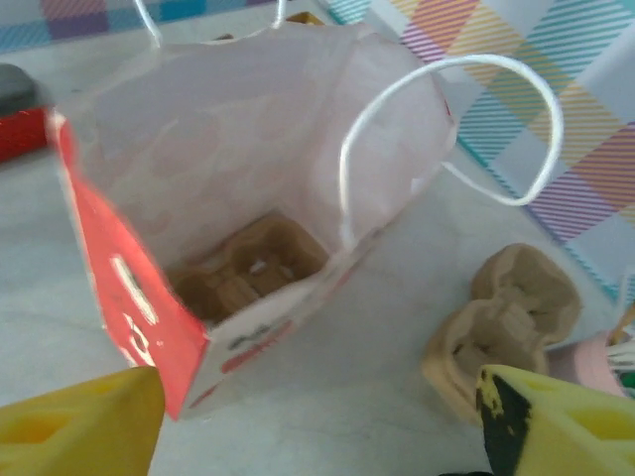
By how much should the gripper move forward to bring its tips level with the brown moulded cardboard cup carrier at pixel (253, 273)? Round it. 11 inches along the approach axis.
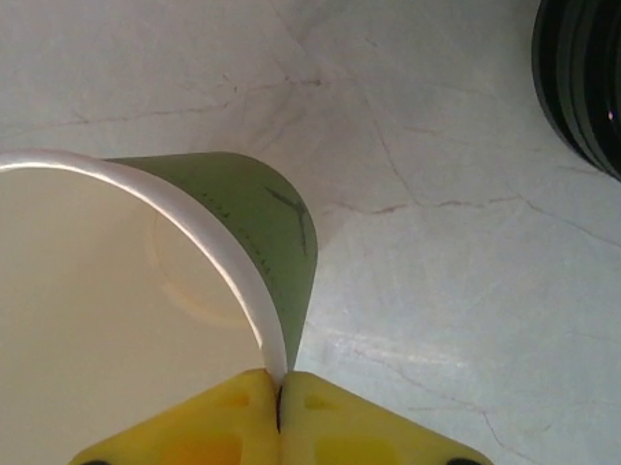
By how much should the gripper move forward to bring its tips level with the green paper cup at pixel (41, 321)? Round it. 2 inches along the approach axis.
